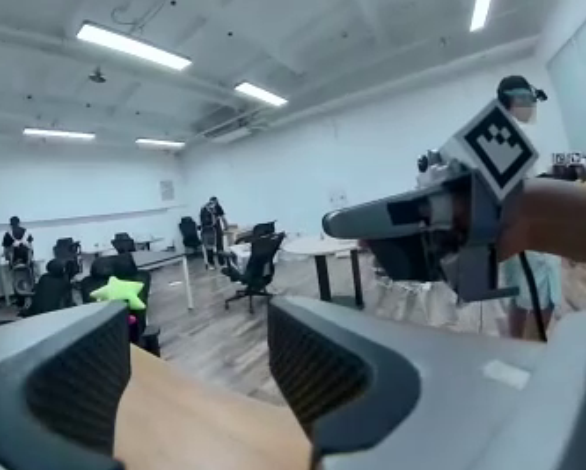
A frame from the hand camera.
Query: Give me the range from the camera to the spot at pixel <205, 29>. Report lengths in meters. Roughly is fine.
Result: Around 2.8 meters
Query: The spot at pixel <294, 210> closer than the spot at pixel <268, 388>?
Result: No
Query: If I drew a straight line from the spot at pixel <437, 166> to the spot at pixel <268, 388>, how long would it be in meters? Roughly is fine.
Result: Around 2.0 meters
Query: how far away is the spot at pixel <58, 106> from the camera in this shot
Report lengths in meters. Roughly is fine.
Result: Around 3.0 meters
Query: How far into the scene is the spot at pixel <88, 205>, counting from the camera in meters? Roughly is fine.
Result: Around 4.7 meters
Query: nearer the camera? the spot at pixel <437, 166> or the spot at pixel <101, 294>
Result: The spot at pixel <437, 166>
